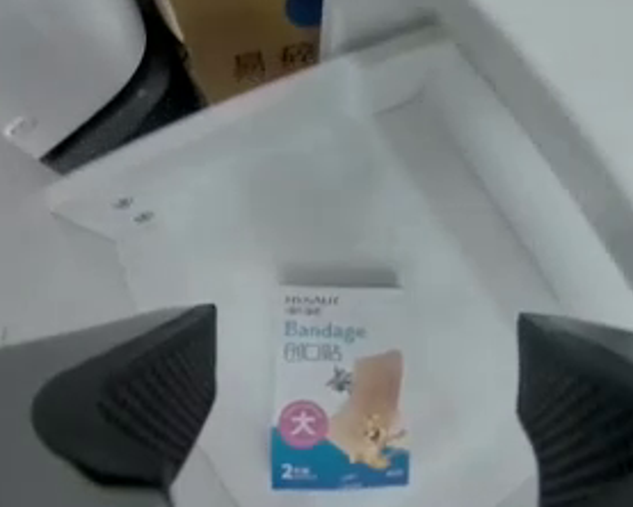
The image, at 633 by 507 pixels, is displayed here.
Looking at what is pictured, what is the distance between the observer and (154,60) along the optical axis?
2.095ft

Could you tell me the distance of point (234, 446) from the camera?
24.2 centimetres

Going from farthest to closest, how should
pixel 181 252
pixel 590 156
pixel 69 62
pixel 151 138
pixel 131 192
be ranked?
pixel 69 62 → pixel 181 252 → pixel 131 192 → pixel 151 138 → pixel 590 156

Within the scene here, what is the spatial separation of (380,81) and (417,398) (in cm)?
22.8

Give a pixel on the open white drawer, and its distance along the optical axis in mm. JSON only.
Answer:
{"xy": [321, 172], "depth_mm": 264}

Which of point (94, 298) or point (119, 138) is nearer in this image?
point (94, 298)

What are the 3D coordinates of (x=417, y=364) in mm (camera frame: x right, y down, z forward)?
(68, 81, 243)

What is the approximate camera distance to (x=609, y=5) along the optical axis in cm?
7.2

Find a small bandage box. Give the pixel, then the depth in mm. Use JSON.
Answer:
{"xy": [334, 391], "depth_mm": 239}

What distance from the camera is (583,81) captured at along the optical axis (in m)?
0.069

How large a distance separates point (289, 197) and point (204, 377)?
18.3 cm

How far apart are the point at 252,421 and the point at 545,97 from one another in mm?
255

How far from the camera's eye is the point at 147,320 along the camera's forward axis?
3.20 inches

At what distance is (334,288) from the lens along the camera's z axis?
24.7 centimetres

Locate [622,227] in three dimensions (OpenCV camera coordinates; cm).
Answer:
(8.0, -0.2, 7.1)

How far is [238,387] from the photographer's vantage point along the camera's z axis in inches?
9.72

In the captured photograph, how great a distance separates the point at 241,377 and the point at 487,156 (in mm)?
243

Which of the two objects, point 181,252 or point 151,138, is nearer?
point 151,138

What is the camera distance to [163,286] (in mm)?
255
